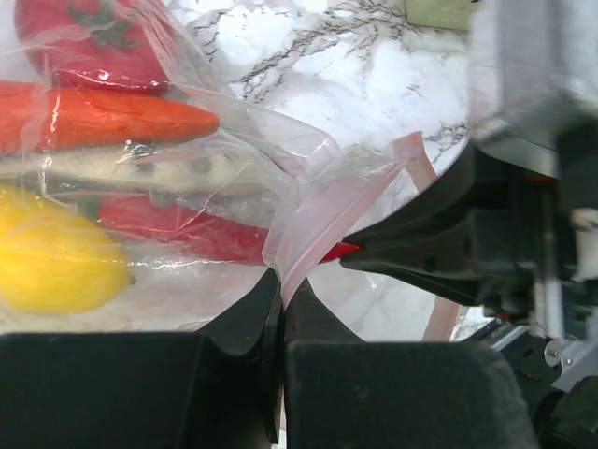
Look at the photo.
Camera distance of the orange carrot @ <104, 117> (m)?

I'd say 0.233 m.

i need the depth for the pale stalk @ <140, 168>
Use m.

Depth: 0.253 m.

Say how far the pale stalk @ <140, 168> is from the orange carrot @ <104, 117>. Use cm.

Roughly 3.9 cm in a straight line.

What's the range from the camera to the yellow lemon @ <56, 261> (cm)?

Somewhere near 22.9 cm.

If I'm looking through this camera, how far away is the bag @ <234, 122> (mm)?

The bag @ <234, 122> sits about 282 mm away.

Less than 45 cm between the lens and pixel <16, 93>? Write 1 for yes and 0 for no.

1

